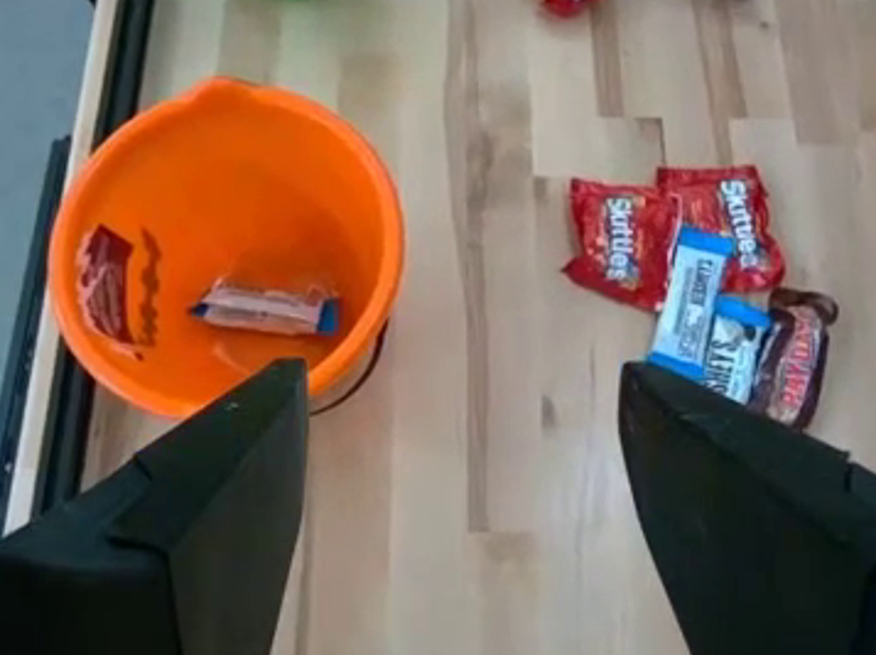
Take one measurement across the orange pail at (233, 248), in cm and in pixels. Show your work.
Actual size ≈ 16.8 cm
Opposite edges: (50, 248), (403, 248)
Size in pixels = 403 − 50 = 353 px
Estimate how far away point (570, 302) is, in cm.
49.7
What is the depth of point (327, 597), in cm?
44.7
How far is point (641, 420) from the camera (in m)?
0.100
